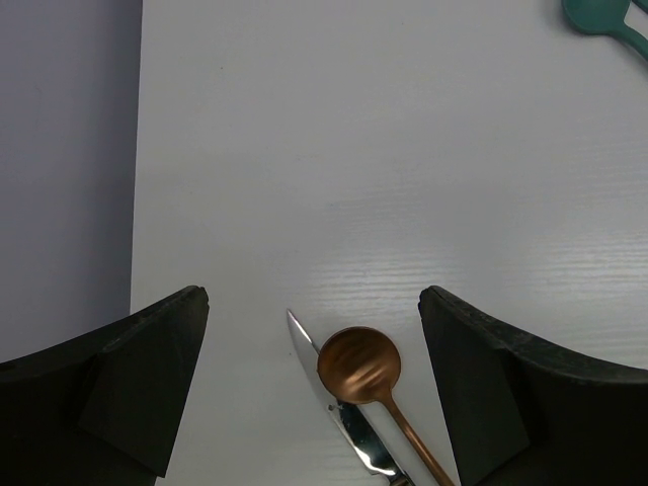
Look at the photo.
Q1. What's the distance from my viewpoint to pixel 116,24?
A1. Depth: 0.336 m.

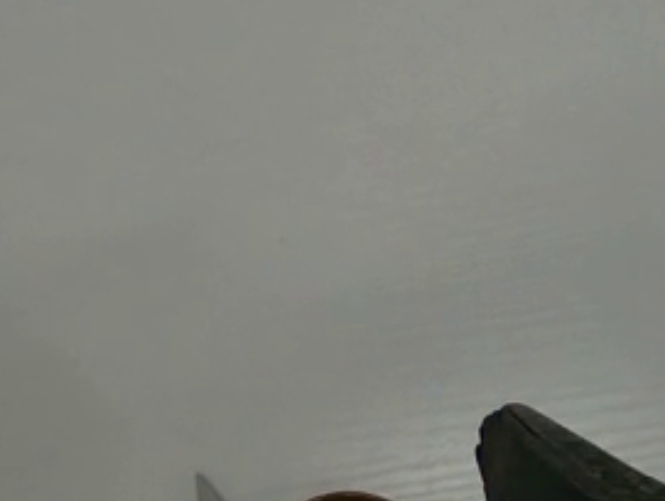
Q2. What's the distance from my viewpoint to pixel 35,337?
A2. Depth: 0.313 m.

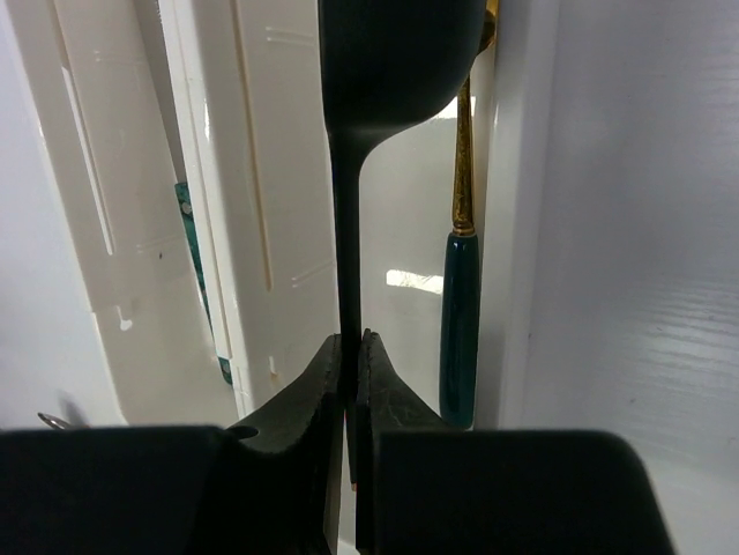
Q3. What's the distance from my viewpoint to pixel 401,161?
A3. Depth: 0.170 m.

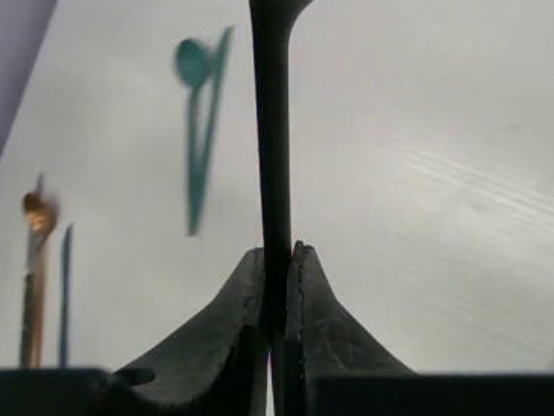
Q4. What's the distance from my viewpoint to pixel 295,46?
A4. Depth: 0.468 m.

